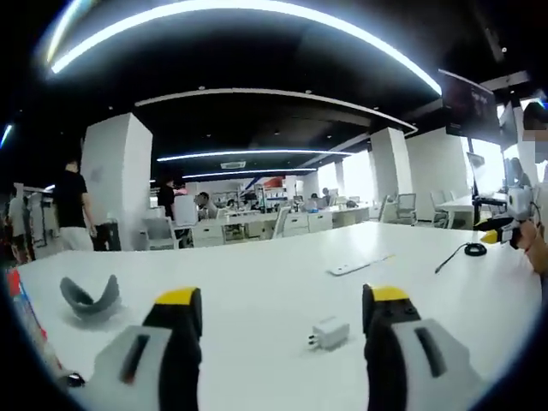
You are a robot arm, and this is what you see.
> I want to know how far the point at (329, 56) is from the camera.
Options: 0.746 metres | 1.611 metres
1.611 metres
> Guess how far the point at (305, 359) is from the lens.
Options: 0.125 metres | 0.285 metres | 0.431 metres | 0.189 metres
0.189 metres
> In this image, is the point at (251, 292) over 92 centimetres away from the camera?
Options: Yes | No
No
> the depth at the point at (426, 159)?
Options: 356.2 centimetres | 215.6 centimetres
356.2 centimetres
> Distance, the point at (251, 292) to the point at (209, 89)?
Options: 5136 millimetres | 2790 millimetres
2790 millimetres
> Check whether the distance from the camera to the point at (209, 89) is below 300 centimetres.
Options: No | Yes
Yes
